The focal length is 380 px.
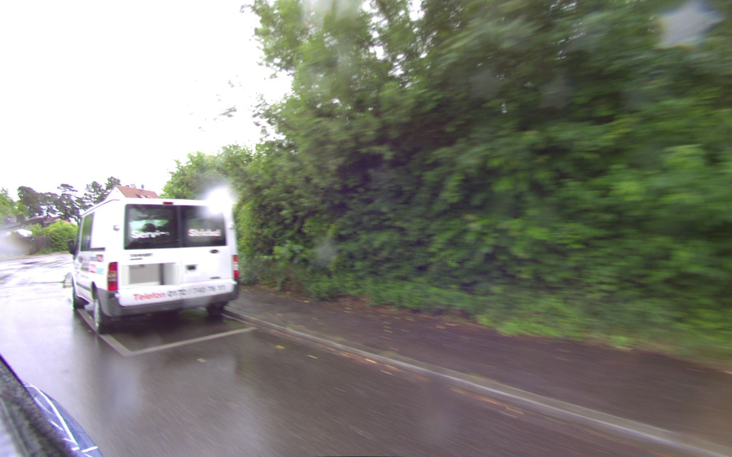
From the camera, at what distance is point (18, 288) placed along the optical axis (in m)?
11.6

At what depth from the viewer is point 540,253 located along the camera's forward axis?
4886 mm

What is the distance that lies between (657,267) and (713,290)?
0.61 meters

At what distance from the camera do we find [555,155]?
491 cm

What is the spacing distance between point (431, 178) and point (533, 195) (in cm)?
165

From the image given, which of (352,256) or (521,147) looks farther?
(352,256)

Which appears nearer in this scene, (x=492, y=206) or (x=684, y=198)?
(x=684, y=198)

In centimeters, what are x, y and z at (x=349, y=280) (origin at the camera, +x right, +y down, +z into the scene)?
(-23, 103, 749)

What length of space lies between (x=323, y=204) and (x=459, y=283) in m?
3.18

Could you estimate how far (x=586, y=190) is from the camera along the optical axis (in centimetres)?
455

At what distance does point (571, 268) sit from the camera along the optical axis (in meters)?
4.82

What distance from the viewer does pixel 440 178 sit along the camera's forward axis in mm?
5528

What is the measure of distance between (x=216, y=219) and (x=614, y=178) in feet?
19.6

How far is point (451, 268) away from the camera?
5958 millimetres

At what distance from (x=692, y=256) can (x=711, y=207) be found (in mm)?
686

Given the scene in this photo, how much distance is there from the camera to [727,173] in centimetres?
361

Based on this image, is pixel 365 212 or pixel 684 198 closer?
pixel 684 198

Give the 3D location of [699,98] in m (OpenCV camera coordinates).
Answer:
(3.68, -1.37, 4.13)

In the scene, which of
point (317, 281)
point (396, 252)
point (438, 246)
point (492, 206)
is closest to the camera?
point (492, 206)

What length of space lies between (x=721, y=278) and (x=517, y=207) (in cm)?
245

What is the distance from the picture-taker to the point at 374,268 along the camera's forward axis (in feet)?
22.9

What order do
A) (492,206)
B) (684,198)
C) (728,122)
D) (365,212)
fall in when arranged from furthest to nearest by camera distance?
(365,212) > (492,206) > (728,122) > (684,198)

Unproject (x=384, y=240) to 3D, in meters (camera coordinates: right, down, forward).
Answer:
(0.40, 0.21, 6.44)
